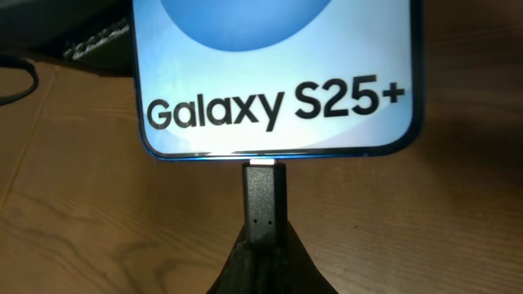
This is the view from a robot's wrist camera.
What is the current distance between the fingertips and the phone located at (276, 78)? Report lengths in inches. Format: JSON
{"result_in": 2.3}
